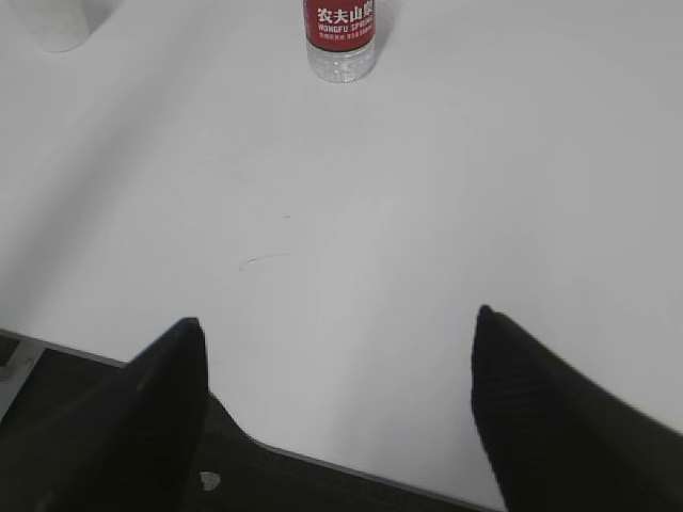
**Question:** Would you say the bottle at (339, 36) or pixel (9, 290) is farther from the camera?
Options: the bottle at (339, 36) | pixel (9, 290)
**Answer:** the bottle at (339, 36)

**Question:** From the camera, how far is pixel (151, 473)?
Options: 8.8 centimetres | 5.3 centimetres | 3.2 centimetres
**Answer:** 8.8 centimetres

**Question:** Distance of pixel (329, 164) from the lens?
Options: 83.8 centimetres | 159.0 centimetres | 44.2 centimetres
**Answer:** 44.2 centimetres

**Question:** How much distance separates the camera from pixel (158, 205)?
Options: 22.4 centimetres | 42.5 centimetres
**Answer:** 42.5 centimetres

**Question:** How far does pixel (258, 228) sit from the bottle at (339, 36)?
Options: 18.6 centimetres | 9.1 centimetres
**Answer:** 18.6 centimetres

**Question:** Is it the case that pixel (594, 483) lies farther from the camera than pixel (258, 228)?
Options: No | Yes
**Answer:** No

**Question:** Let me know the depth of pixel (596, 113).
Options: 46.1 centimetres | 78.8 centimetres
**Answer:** 46.1 centimetres

